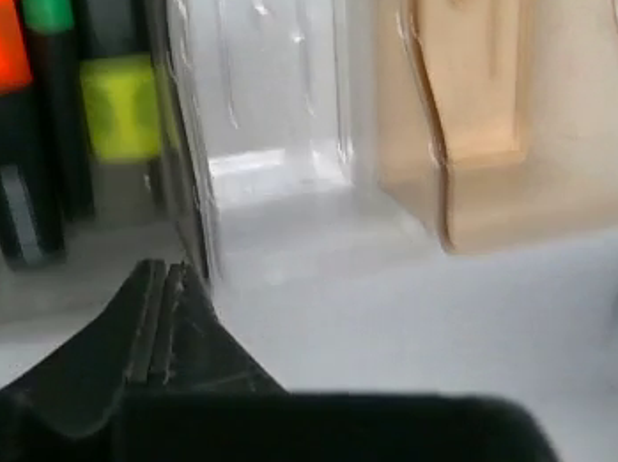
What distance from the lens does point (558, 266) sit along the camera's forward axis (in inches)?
14.18

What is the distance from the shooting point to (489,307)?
1.170 feet

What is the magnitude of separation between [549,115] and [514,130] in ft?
0.057

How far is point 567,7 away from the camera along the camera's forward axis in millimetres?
307

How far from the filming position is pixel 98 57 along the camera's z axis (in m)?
0.236

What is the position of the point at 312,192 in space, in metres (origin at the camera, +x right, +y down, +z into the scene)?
(0.001, -0.017, 0.302)

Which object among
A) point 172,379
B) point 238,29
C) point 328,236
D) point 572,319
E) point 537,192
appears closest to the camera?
point 172,379

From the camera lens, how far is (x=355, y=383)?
0.347 m

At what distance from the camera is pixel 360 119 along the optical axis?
11.67 inches

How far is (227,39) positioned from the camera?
0.265m

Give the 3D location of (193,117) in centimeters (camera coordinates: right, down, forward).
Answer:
(-3.8, -3.7, 22.5)

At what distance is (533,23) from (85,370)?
27.3cm

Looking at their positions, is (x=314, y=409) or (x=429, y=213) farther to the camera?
(x=429, y=213)

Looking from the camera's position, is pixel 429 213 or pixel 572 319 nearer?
pixel 429 213

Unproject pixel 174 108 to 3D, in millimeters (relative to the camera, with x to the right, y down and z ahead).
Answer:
(-44, -40, 224)

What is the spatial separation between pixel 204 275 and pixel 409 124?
123 mm

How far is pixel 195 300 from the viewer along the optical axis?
0.116 metres

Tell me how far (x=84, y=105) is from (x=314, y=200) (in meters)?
0.109

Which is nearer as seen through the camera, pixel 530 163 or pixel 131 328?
pixel 131 328

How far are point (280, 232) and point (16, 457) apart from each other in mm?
267

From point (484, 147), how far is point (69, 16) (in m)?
0.188

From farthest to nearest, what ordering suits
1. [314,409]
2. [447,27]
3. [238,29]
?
[447,27]
[238,29]
[314,409]

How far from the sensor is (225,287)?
1.001 ft
